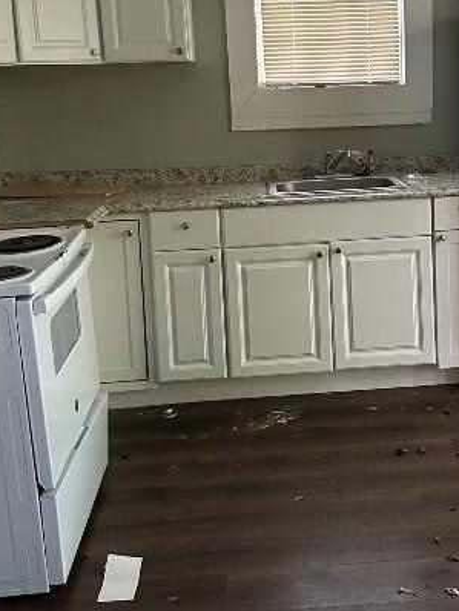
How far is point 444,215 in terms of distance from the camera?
3369 mm

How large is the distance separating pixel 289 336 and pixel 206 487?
773 mm

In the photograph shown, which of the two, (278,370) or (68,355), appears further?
(278,370)

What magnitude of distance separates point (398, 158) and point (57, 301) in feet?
6.63

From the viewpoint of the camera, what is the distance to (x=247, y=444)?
128 inches

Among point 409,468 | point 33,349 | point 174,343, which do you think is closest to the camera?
point 33,349

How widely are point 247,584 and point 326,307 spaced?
131 centimetres

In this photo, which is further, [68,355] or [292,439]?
[292,439]

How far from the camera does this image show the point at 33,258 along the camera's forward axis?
2.50 metres

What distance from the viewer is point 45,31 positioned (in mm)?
3316

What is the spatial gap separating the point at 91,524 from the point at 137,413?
0.85m

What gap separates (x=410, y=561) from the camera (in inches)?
96.3

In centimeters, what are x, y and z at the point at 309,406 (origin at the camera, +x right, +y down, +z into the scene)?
(33, 41, 355)

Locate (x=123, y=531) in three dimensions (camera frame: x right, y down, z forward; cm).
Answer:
(-32, 68, 275)

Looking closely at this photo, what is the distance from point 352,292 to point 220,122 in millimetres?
1040

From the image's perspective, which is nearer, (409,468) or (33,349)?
(33,349)

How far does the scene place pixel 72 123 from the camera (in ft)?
12.6

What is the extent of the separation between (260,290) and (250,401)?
500 mm

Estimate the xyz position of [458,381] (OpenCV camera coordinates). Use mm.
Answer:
(981, 324, 3635)

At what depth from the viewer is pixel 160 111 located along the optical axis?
3.83 meters

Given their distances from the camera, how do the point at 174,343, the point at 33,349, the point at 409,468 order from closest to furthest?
the point at 33,349, the point at 409,468, the point at 174,343

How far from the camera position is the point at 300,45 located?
3.77 metres

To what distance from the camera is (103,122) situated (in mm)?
3848
